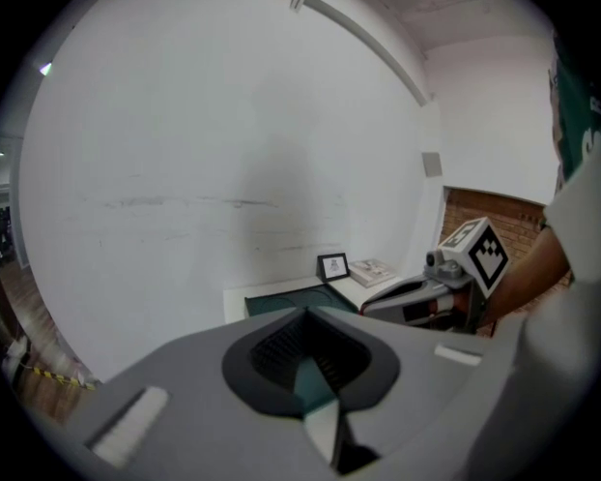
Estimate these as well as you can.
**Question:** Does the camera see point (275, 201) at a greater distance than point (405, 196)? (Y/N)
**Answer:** N

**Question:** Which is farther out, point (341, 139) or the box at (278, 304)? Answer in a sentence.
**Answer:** The farther one is point (341, 139).

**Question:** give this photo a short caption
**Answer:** gripper facing a scuffed white wall

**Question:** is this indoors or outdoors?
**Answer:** indoors

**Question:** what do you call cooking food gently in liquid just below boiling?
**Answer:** simmering

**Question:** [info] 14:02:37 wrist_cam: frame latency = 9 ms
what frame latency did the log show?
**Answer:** 9 ms

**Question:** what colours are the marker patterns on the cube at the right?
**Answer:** black and white

